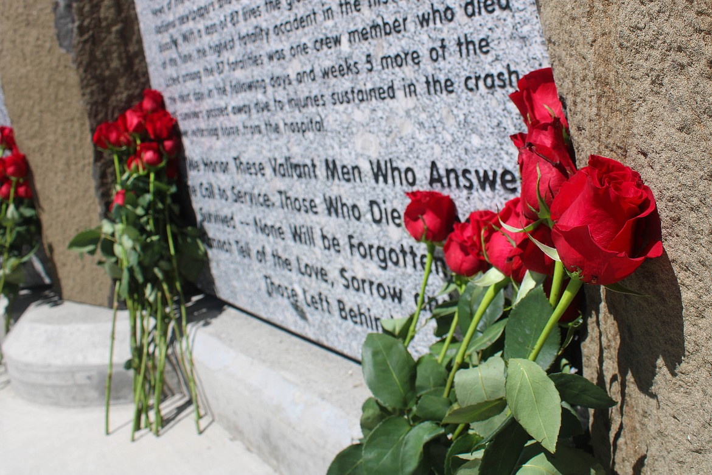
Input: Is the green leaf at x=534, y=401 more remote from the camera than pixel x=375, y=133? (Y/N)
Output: N
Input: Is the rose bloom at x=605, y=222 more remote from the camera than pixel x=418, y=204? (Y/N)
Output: N
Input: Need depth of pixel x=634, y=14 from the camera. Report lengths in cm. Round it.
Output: 52 centimetres
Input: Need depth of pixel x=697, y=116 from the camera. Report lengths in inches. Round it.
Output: 20 inches
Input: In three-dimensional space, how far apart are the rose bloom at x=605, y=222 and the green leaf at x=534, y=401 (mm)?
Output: 118 millimetres
